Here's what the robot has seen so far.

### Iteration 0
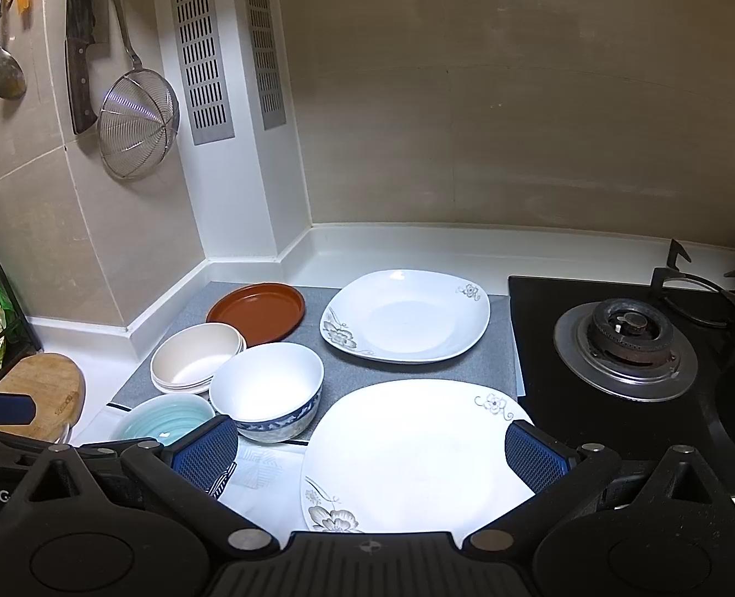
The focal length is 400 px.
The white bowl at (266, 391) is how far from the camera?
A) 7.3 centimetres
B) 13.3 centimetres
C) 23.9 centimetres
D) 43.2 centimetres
D

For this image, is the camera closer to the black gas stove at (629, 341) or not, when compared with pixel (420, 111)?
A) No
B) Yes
B

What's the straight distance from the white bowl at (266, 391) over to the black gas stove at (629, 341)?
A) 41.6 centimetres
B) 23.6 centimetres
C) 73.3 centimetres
A


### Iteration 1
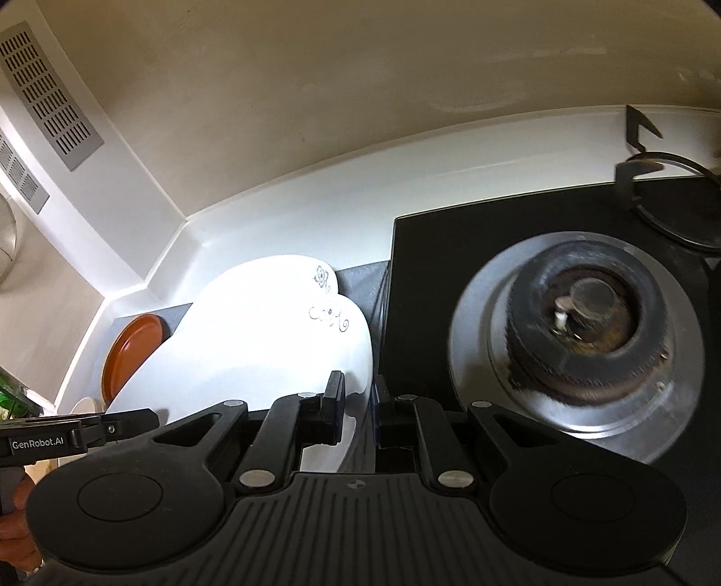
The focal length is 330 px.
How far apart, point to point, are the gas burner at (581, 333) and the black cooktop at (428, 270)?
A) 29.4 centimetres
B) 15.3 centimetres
B

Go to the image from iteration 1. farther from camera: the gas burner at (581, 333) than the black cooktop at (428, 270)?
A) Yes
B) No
B


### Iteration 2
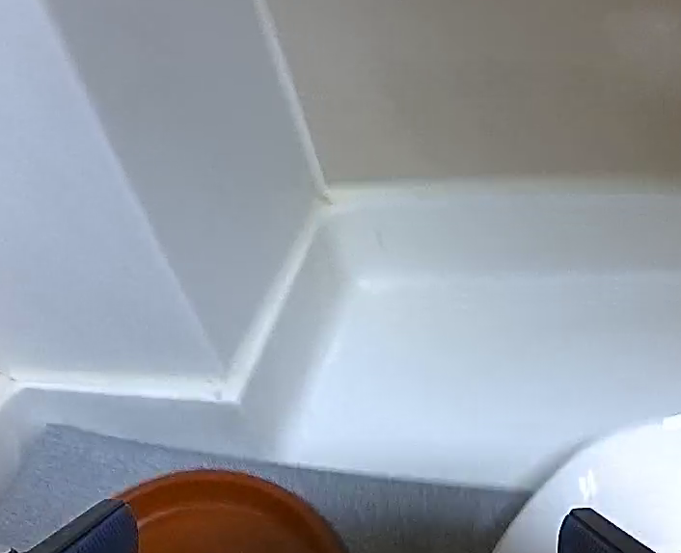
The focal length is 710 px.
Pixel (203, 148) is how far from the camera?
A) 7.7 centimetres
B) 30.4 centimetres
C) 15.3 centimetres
B

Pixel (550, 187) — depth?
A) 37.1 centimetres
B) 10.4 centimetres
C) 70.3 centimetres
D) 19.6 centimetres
A

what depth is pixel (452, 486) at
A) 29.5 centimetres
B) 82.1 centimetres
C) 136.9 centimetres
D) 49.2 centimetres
A

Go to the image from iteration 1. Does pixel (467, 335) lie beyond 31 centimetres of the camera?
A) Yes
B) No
B

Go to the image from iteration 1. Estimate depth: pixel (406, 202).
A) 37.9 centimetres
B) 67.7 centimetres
A

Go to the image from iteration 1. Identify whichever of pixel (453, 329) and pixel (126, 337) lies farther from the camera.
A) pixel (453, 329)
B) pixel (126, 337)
B

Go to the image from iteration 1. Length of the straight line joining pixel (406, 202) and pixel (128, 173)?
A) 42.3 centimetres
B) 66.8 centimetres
A

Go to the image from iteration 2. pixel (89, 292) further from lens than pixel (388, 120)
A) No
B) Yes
A

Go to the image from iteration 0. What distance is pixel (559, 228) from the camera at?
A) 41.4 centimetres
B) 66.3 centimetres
B

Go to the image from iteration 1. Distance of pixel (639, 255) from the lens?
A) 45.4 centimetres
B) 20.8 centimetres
B

